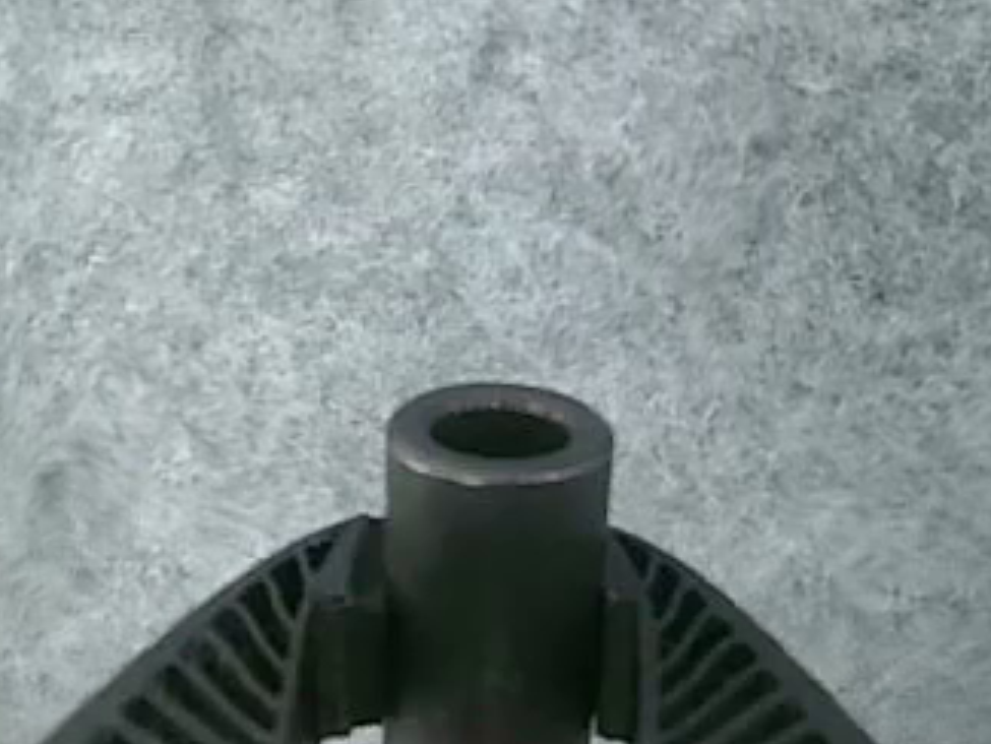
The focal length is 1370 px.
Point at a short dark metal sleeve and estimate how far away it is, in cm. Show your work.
Location: (495, 529)
Edges: (391, 611), (599, 618)
Size in the image = √((599 − 391)² + (618 − 611)²) = 208 px
Real size ≈ 1.8 cm
Depth = focal length × real size / size in the image = 1370 × 1.8 / 208 = 11.9 cm
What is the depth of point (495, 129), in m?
0.248
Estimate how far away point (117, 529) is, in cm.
25.3
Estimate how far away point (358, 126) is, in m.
0.255
